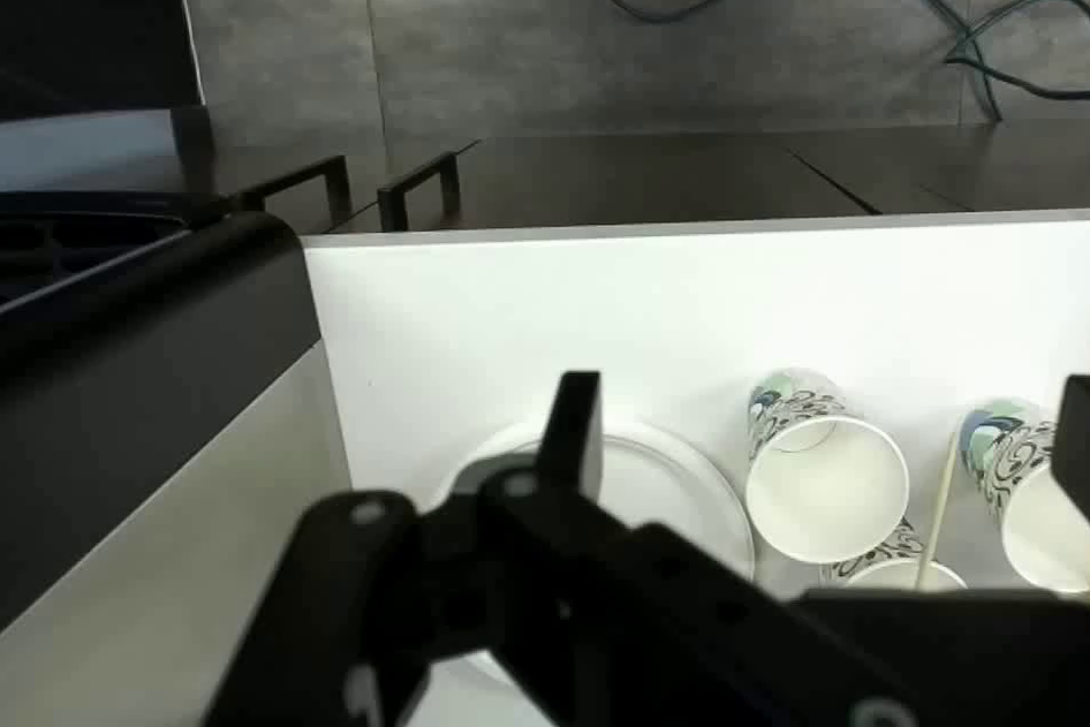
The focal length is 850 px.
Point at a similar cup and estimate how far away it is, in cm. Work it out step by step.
Location: (827, 483)
Edges: (824, 563), (831, 381)
Size in pixels = √((831 - 824)² + (563 - 381)²) = 182 px
True size ≈ 10.4 cm
Depth = focal length × true size / size in pixels = 850 × 10.4 / 182 = 48.6 cm
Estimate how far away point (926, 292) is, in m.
0.538
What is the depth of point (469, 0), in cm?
128.3
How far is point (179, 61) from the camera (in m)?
1.297
